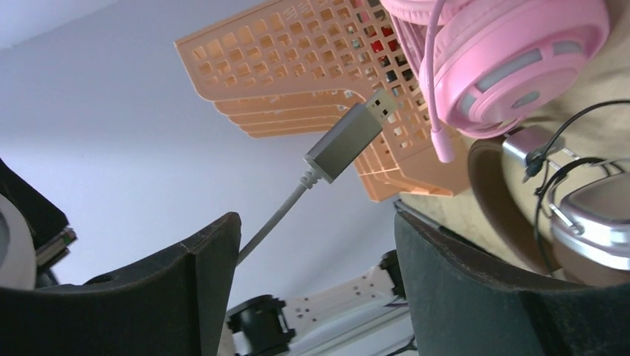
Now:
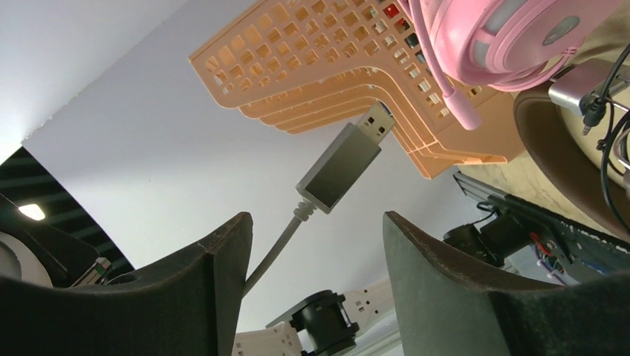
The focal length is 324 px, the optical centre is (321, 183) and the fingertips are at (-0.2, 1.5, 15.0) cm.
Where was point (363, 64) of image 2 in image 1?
[345, 86]
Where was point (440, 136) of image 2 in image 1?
[401, 164]
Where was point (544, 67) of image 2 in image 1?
[501, 124]
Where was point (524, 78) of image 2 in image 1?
[486, 129]
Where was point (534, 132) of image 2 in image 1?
[480, 174]
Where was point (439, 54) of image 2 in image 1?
[437, 96]
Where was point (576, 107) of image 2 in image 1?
[522, 159]
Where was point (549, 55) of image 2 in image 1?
[510, 116]
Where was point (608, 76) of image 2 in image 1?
[550, 141]
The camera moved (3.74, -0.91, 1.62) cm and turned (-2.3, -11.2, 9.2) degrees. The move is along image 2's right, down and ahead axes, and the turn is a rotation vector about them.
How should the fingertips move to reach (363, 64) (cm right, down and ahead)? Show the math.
In image 1: (345, 86)
Lens distortion: small
Corrected for the turn = (345, 86) rotated by (2.3, 11.2, -9.2) degrees = (393, 61)
Shift in x = 393 − 363 = 30 px
Pixels from centre = 393 − 321 = 72 px
Depth = (focal length × move right − pixels from centre × move ahead) / shift = (324 × 3.74 − 72 × 1.62) / 30 = (1211.76 − 116.64) / 30 = 1095.12 / 30 = 36.5 cm
Right of the camera ≈ 4.8 cm
Down from the camera ≈ -13.6 cm
Offset = (right, down, depth) − fingertips = (4.8, -13.6, 36.5) − (-0.2, 1.5, 15.0) = (5.0, -15.1, 21.5) cm
Is that point where the fingertips would close? no
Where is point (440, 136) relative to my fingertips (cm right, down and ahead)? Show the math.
In image 1: (401, 164)
Lens distortion: small
Corrected for the turn = (401, 164) rotated by (2.3, 11.2, -9.2) degrees = (467, 130)
Shift in x = 467 − 440 = 27 px
Pixels from centre = 467 − 321 = 146 px
Depth = (focal length × move right − pixels from centre × move ahead) / shift = (324 × 3.74 − 146 × 1.62) / 27 = (1211.76 − 236.52) / 27 = 975.24 / 27 = 36.1 cm
Right of the camera = (x − centre x) × depth / focal length = (440 − 321) × 36.1 / 324 = 13.3 cm
Down from the camera = (y − centre y) × depth / focal length = (136 − 183) × 36.1 / 324 = -5.2 cm
Offset = (right, down, depth) − fingertips = (13.3, -5.2, 36.1) − (-0.2, 1.5, 15.0) = (13.5, -6.7, 21.1) cm
Is that point where the fingertips would close? no
